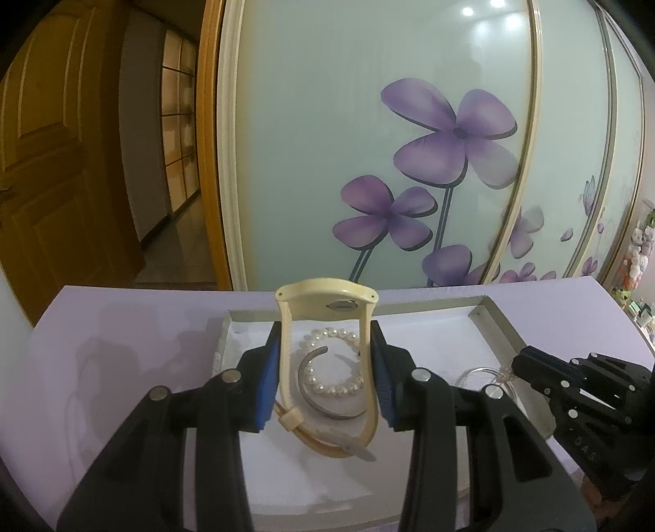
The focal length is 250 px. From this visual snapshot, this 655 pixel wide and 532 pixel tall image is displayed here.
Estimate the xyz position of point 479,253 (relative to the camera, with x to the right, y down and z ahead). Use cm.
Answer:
(50.3, -4.7, 71.7)

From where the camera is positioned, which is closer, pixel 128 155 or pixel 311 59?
pixel 311 59

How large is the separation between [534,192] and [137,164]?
2361 millimetres

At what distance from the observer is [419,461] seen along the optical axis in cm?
4.4

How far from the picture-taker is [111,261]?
1086 mm

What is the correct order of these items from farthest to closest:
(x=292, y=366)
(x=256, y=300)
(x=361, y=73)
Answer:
(x=361, y=73), (x=256, y=300), (x=292, y=366)

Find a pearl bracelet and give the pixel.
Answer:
(332, 391)

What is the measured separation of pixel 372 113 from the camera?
46.5cm

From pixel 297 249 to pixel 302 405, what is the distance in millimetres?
492

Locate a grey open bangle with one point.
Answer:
(309, 400)

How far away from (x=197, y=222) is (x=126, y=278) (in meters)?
1.077

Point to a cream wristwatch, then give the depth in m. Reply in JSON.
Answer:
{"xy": [328, 305], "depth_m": 0.118}

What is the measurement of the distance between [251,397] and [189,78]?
10.775 ft

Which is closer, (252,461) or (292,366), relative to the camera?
(252,461)

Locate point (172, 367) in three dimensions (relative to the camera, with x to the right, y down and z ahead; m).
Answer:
(-0.143, 0.092, 0.187)

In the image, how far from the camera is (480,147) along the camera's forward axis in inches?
20.41

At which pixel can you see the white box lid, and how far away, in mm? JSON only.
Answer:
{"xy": [487, 307], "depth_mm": 258}

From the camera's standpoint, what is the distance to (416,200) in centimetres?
59.5

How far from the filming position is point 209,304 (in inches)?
10.28

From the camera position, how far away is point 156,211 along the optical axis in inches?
71.82

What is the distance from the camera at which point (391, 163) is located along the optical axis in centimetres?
53.5
